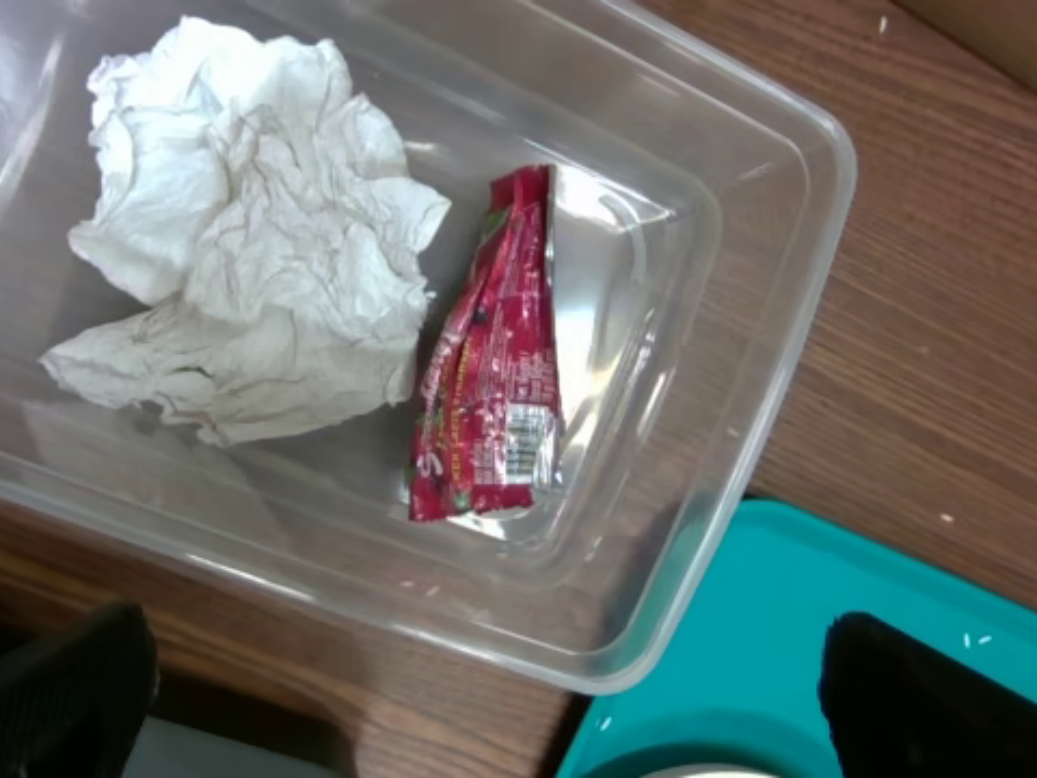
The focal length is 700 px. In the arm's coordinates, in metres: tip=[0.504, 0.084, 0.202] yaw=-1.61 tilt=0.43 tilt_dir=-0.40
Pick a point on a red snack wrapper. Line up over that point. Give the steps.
Red snack wrapper: at (485, 444)
Where the gripper would land: (414, 458)
Gap right in the image: about 0.028 m
Gap up in the image: about 0.004 m
Image right, in the arm's axes = (cos(yaw), sin(yaw)) = (cos(-1.61), sin(-1.61)) = (-0.039, -0.999)
Image up, in the arm's axes = (-sin(yaw), cos(yaw)) = (0.999, -0.039)
Move = gap right * image right + gap up * image up = 0.028 * (-0.039, -0.999) + 0.004 * (0.999, -0.039) = (0.003, -0.028) m
Goal = tip + move = (0.504, 0.084) + (0.003, -0.028) = (0.507, 0.056) m
Distance to move = sqrt(0.003^2 + (-0.028)^2) = 0.028 m
Already lined up (within 0.02 m)? 0.028 >= 0.02, so no
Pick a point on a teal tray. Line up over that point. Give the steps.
Teal tray: at (720, 705)
Where the gripper would land: (414, 458)
Gap right in the image: about 0.145 m
Gap up in the image: about -0.123 m
Image right, in the arm's axes = (cos(yaw), sin(yaw)) = (cos(-1.61), sin(-1.61)) = (-0.039, -0.999)
Image up, in the arm's axes = (-sin(yaw), cos(yaw)) = (0.999, -0.039)
Move = gap right * image right + gap up * image up = 0.145 * (-0.039, -0.999) + (-0.123) * (0.999, -0.039) = (-0.129, -0.140) m
Goal = tip + move = (0.504, 0.084) + (-0.129, -0.140) = (0.375, -0.056) m
Distance to move = sqrt((-0.129)^2 + (-0.140)^2) = 0.190 m
Already lined up (within 0.02 m)? 0.190 >= 0.02, so no
